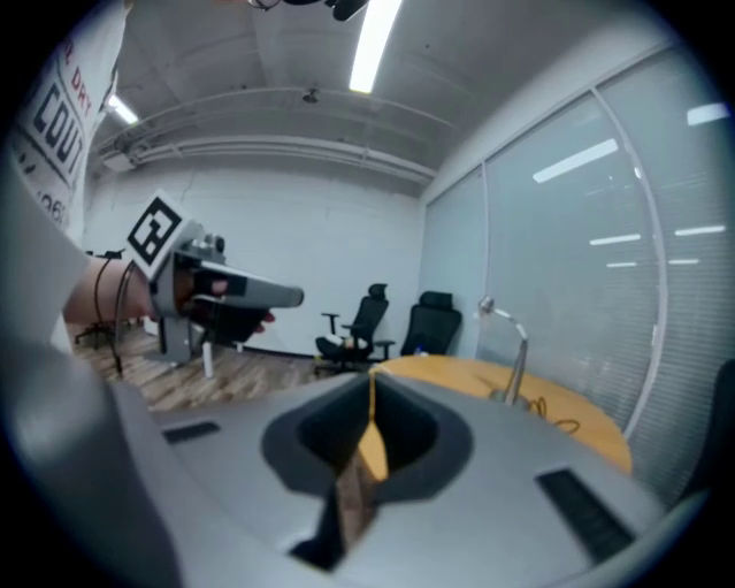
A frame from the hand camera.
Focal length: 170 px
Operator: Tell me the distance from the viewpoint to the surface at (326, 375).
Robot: 1.87 m
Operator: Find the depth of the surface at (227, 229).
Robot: 1.99 m
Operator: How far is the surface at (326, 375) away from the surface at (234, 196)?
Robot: 2.80 m
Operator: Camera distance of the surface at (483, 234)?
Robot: 1.21 m
